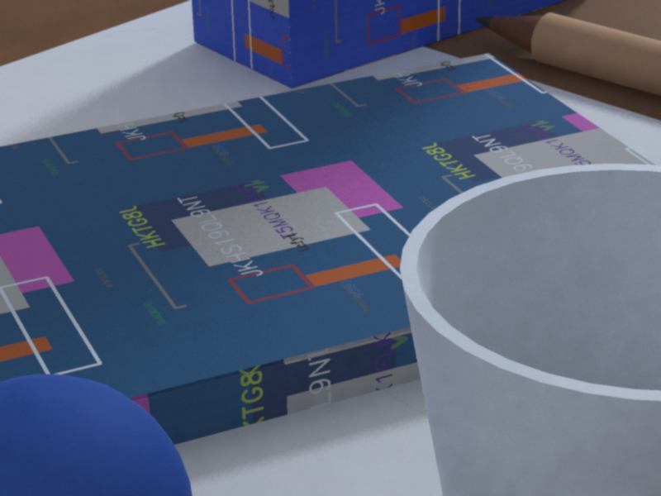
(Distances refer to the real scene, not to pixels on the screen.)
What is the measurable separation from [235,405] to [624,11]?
316 millimetres

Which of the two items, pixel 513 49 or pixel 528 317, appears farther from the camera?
pixel 513 49

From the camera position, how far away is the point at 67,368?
0.390 meters

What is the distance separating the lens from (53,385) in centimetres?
30.8

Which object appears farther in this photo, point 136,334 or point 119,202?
point 119,202

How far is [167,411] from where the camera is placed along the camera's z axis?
0.383 meters

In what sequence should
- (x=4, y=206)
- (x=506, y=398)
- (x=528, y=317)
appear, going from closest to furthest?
(x=506, y=398), (x=528, y=317), (x=4, y=206)

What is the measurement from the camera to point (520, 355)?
34.0 centimetres

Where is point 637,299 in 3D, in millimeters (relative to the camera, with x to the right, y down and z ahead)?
(64, 11, 340)

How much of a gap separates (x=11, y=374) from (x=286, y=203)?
10.8cm

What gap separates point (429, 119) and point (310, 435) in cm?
15.5

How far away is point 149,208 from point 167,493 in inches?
6.70

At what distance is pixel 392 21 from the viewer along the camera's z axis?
1.957ft

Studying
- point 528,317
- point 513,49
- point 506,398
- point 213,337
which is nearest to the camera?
point 506,398

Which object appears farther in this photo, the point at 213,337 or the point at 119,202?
the point at 119,202

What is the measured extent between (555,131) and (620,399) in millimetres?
253

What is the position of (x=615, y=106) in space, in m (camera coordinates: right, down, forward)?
(0.098, -0.049, 0.562)

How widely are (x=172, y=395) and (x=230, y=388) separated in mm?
15

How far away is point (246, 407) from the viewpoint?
392 millimetres

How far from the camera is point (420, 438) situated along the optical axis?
1.273ft

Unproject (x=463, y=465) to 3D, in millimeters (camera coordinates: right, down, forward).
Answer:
(24, 39, 292)

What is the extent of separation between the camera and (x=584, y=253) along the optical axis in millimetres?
338

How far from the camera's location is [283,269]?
0.431 metres
